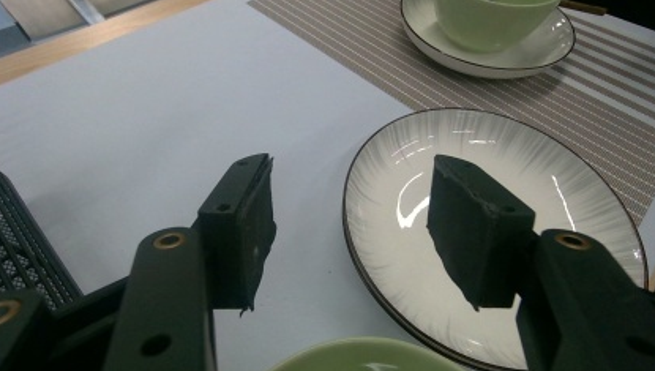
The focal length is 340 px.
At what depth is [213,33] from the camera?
379 millimetres

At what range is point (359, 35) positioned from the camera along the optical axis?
38.4 centimetres

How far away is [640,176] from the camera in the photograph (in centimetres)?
28.3

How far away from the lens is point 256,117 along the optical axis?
1.011 ft

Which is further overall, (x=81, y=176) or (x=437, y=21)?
(x=437, y=21)

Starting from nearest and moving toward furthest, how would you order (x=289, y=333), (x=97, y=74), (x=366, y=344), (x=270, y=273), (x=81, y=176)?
1. (x=366, y=344)
2. (x=289, y=333)
3. (x=270, y=273)
4. (x=81, y=176)
5. (x=97, y=74)

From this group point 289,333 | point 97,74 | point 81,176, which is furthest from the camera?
point 97,74

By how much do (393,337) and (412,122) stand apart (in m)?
0.151

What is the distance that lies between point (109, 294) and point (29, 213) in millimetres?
209

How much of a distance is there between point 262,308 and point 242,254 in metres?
0.149

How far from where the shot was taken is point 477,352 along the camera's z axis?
0.593 feet

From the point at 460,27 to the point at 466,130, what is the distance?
0.136 metres

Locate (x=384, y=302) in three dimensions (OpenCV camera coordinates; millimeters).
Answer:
(30, 62, 180)

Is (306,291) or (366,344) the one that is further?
(306,291)

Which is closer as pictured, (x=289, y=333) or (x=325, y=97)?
(x=289, y=333)

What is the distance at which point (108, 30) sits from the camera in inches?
16.03

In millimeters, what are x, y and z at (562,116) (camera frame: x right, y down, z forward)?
(222, -66, 320)

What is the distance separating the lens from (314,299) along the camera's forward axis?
21.8 cm

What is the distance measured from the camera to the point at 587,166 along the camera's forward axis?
9.27 inches

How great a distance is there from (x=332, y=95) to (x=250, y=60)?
3.87 inches

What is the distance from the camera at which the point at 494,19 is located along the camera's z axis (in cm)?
30.9

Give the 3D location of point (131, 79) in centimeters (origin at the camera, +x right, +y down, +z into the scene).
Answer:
(-19.0, -10.3, 33.2)

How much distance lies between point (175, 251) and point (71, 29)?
1862mm
